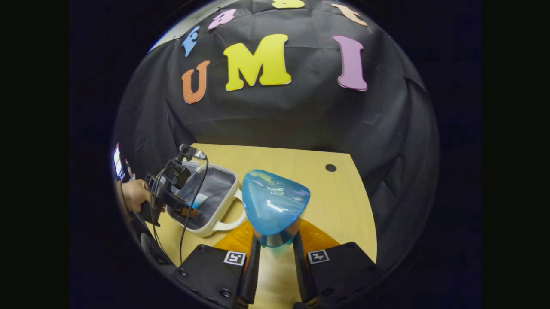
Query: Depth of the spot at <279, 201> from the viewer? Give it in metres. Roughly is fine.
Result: About 0.07 m
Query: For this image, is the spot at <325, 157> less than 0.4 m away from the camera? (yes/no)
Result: No
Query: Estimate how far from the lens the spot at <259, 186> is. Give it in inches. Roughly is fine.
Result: About 3 in
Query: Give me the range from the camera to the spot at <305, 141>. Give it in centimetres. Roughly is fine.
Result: About 73 cm
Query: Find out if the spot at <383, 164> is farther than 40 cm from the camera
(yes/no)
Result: Yes
